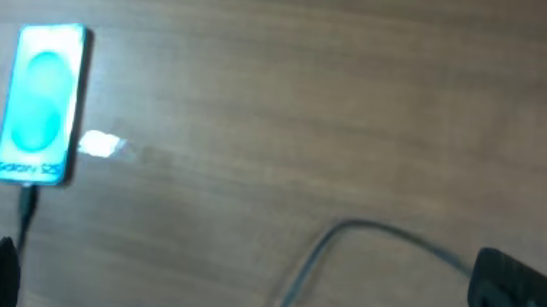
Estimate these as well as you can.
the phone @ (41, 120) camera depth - 41.5 centimetres
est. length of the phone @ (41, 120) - 14.6 centimetres
